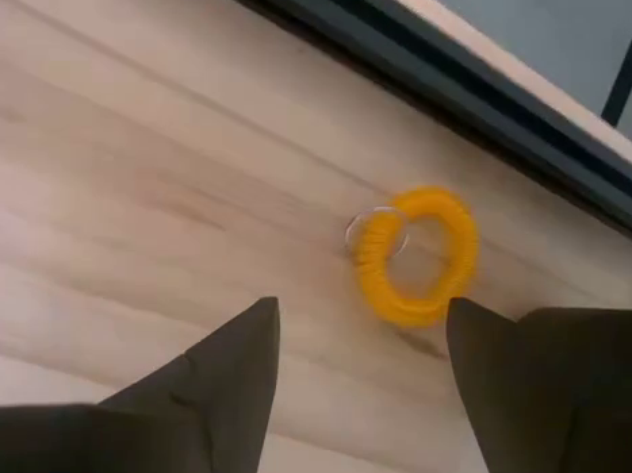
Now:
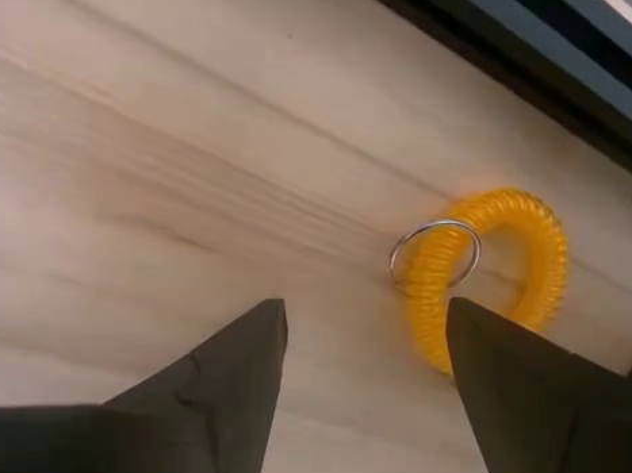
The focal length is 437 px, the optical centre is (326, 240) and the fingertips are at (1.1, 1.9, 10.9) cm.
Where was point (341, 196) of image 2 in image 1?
[310, 193]
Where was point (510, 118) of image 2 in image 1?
[431, 137]
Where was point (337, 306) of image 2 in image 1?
[308, 269]
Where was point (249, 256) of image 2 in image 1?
[248, 234]
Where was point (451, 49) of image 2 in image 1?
[385, 89]
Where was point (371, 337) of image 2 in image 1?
[332, 292]
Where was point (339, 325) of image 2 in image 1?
[310, 283]
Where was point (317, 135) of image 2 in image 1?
[287, 146]
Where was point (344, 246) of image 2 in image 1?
[312, 227]
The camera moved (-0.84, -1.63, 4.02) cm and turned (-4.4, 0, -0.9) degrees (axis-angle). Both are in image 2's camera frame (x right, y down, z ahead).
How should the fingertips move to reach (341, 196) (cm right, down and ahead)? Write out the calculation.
Match in image 1: (310, 193)
Lens distortion: small
Corrected for the turn = (310, 193) rotated by (4.4, 0, 0.9) degrees = (311, 158)
Shift in y = 158 - 196 = -38 px
Pixels from centre = 158 - 240 = -82 px
Depth = (focal length × move down - pixels from centre × move ahead) / shift = (437 × (-1.63) - (-82) × 4.02) / (-38) = (-712.31 - (-329.64)) / (-38) = -382.67 / (-38) = 10.1 cm
Right of the camera = (x - centre x) × depth / focal length = (341 - 326) × 10.1 / 437 = 0.3 cm
Down from the camera = (y - centre y) × depth / focal length = (196 - 240) × 10.1 / 437 = -1.0 cm
From the fingertips = (right, down, depth) - fingertips = (0.3, -1.0, 10.1) - (1.1, 1.9, 10.9) = (-0.8, -2.9, -0.8) cm
Is that point where the fingertips would close? no
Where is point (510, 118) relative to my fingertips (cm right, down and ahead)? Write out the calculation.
Match in image 1: (431, 137)
Lens distortion: small
Corrected for the turn = (431, 137) rotated by (4.4, 0, 0.9) degrees = (435, 103)
Shift in x = 435 - 510 = -75 px
Pixels from centre = 435 - 326 = 109 px
Depth = (focal length × move right - pixels from centre × move ahead) / shift = (437 × (-0.84) - 109 × 4.02) / (-75) = (-367.08 - 438.18) / (-75) = -805.26 / (-75) = 10.7 cm
Right of the camera = (x - centre x) × depth / focal length = (510 - 326) × 10.7 / 437 = 4.5 cm
Down from the camera = (y - centre y) × depth / focal length = (118 - 240) × 10.7 / 437 = -3.0 cm
From the fingertips = (right, down, depth) - fingertips = (4.5, -3.0, 10.7) - (1.1, 1.9, 10.9) = (3.4, -4.9, -0.2) cm
Is that point where the fingertips would close? no
